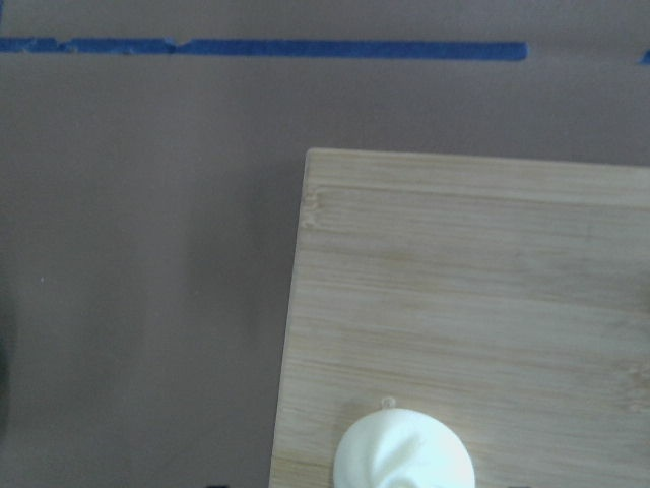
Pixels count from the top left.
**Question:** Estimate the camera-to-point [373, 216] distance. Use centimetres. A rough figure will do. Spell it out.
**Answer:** twenty centimetres

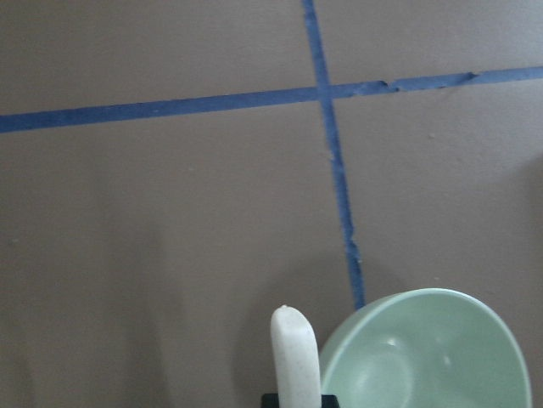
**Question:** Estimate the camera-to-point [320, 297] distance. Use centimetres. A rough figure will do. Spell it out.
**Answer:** twenty-six centimetres

